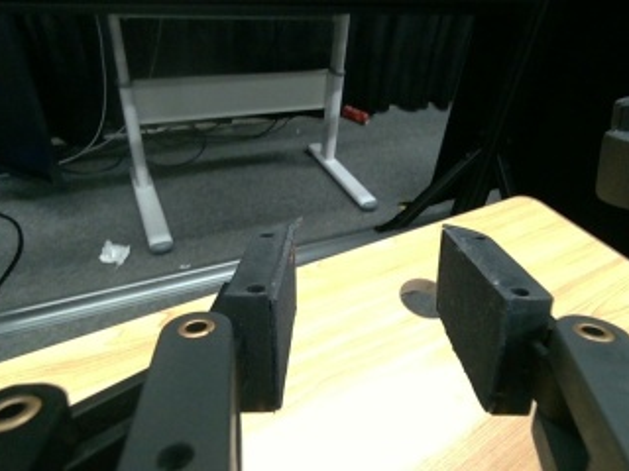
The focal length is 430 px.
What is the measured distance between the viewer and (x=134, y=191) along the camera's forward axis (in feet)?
4.952

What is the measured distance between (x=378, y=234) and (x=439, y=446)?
1.199 m

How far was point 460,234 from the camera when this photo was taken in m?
0.100

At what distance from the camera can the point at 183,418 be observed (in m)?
0.050

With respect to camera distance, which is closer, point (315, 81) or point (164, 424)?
point (164, 424)

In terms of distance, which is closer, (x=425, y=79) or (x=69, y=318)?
(x=69, y=318)

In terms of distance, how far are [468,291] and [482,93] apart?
1.366 metres

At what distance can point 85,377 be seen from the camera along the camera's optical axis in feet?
1.001

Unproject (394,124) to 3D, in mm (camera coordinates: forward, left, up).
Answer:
(2245, -422, 587)

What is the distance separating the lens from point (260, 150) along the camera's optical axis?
1.869 m

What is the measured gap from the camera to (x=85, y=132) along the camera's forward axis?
1705 mm

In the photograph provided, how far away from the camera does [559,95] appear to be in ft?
3.960

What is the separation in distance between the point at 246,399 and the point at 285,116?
2142 millimetres

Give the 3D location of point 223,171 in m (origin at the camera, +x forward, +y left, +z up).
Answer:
(1.709, 0.362, 0.254)

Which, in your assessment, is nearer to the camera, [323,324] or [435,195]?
[323,324]

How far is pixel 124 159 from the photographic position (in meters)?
1.716

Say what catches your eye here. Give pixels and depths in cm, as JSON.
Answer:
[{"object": "paper scrap", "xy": [114, 254], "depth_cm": 126.4}]

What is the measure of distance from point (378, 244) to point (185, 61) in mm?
1559
